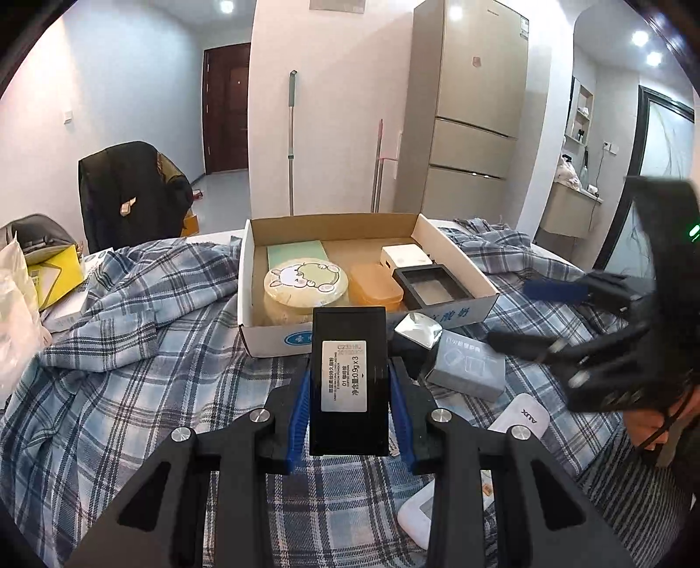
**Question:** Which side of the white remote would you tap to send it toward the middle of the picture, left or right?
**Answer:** right

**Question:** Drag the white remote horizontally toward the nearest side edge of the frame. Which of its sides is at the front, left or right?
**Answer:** right

